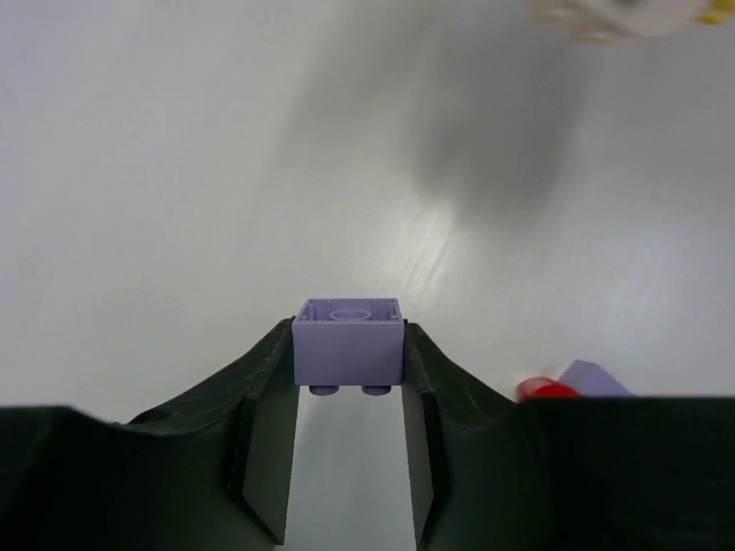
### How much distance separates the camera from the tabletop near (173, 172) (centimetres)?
It's roughly 30.4 cm from the lens.

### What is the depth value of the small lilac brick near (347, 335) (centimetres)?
12.5 cm or so.

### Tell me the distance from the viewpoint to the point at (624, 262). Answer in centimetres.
Looks like 27.6 cm.

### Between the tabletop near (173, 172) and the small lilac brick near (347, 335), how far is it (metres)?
Somewhere around 0.236 m.

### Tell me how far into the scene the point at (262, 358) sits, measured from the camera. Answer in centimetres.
That's 10.9 cm.

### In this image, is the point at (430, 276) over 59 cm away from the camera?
No

